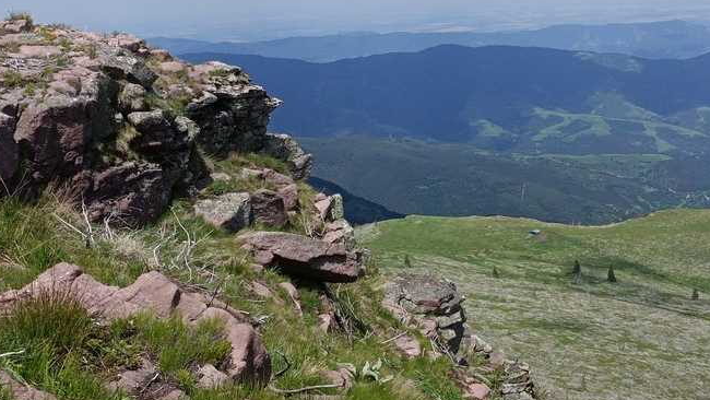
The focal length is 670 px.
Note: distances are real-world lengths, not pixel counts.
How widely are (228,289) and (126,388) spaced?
5449mm

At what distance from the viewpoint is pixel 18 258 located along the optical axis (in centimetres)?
913

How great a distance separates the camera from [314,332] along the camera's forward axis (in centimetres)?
1258

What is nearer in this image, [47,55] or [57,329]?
[57,329]

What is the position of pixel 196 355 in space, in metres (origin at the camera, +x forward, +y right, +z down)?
(7.45, -1.72, 1.69)

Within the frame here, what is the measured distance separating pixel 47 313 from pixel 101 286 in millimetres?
1209

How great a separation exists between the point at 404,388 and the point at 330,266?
5.71 m

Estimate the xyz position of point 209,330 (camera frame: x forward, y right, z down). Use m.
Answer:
(7.97, -1.69, 1.52)

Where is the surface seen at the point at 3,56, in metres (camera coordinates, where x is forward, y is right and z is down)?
(17.89, -9.11, -3.76)

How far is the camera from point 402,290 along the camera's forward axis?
80.7 ft

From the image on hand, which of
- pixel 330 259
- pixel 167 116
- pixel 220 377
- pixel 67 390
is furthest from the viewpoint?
pixel 167 116

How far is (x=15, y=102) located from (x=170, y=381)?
10547mm

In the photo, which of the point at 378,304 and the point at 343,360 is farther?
the point at 378,304

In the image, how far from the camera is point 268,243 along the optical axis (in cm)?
1596

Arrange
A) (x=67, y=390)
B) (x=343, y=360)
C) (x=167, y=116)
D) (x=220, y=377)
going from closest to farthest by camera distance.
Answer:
(x=67, y=390)
(x=220, y=377)
(x=343, y=360)
(x=167, y=116)

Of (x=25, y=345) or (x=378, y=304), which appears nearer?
(x=25, y=345)

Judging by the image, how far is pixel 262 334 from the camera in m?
10.00

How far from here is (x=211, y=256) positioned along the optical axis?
13.5m

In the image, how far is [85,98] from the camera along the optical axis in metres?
16.7

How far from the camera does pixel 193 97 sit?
980 inches

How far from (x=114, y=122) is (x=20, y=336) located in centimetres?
1298

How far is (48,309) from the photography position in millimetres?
6664

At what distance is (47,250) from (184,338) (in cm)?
325
